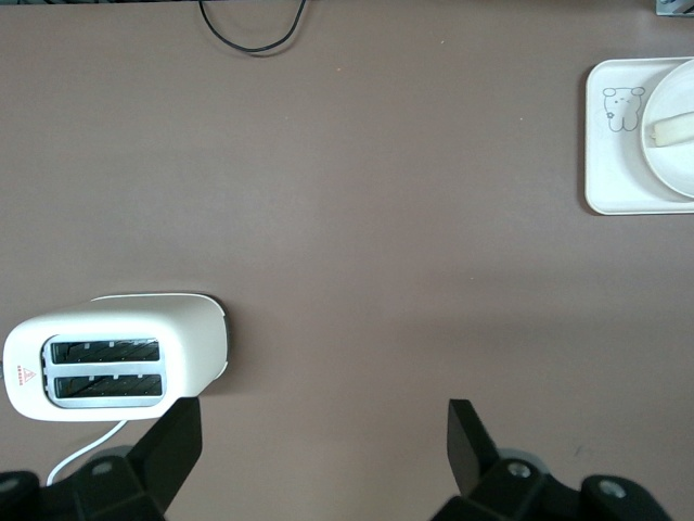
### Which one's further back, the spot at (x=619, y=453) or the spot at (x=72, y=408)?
The spot at (x=619, y=453)

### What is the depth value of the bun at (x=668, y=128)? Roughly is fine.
Approximately 603 mm

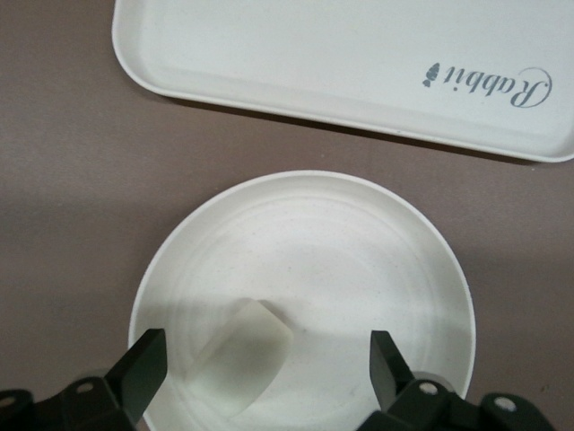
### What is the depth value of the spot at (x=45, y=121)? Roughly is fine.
Approximately 201 mm

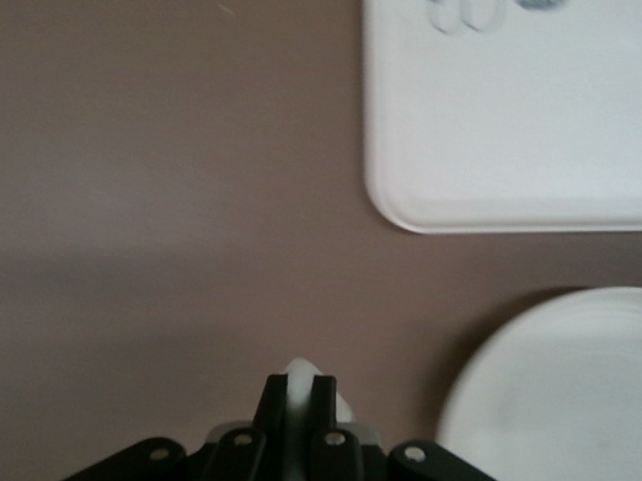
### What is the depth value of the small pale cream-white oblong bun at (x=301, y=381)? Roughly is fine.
Approximately 154 mm

